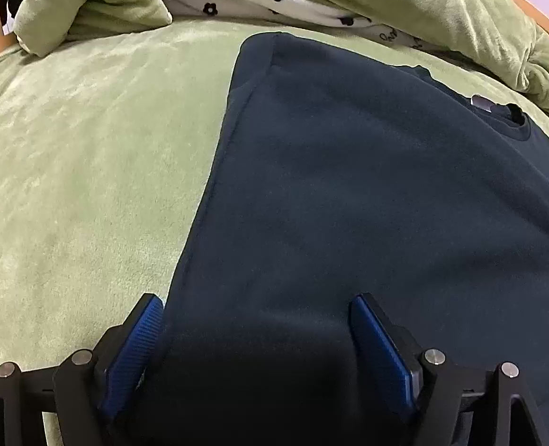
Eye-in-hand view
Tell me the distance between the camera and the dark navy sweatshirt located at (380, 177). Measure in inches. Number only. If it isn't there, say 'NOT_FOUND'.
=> 5.3
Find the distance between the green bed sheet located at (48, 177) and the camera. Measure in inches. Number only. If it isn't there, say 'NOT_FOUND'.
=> 5.6
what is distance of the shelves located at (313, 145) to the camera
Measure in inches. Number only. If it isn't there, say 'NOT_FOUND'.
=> NOT_FOUND
